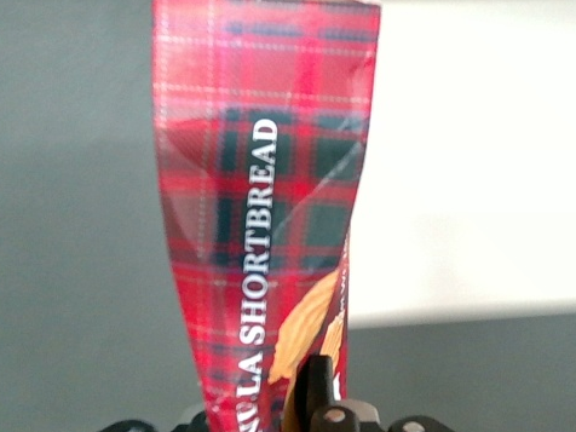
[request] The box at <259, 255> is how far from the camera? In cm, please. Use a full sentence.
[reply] The box at <259, 255> lies at roughly 9 cm from the camera.
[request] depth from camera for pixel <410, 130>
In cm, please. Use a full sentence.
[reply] The z-distance from the camera to pixel <410, 130> is 38 cm.
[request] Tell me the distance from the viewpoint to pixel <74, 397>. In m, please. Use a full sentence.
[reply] From where the picture was taken, pixel <74, 397> is about 0.42 m away.
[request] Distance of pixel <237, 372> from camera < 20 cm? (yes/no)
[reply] Yes
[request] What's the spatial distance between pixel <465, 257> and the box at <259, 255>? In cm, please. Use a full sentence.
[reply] The actual distance between pixel <465, 257> and the box at <259, 255> is close to 35 cm.
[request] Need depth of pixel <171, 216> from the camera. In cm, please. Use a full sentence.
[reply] The camera is separated from pixel <171, 216> by 9 cm.
